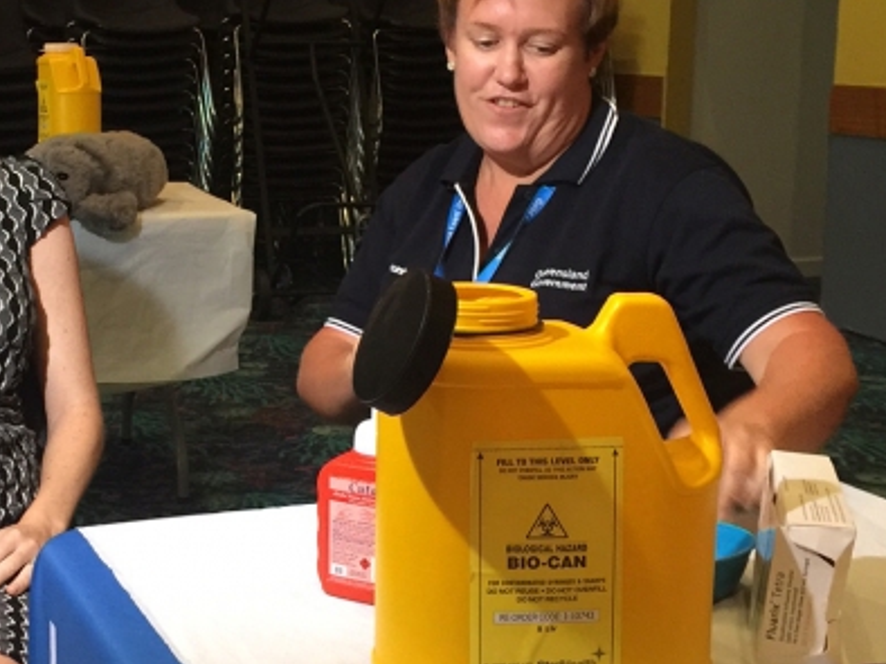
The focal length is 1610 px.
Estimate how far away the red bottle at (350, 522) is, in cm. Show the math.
Edges: (365, 419), (365, 604)
True size: about 12.9 cm
Apparent size = 604 - 419 = 185 px
Distance = focal length * true size / apparent size = 1610 * 12.9 / 185 = 112.3 cm
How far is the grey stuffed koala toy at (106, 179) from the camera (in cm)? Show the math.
Edges: (27, 155), (164, 155)
True size: about 25.2 cm
Apparent size = 164 - 27 = 137 px
Distance = focal length * true size / apparent size = 1610 * 25.2 / 137 = 296.1 cm
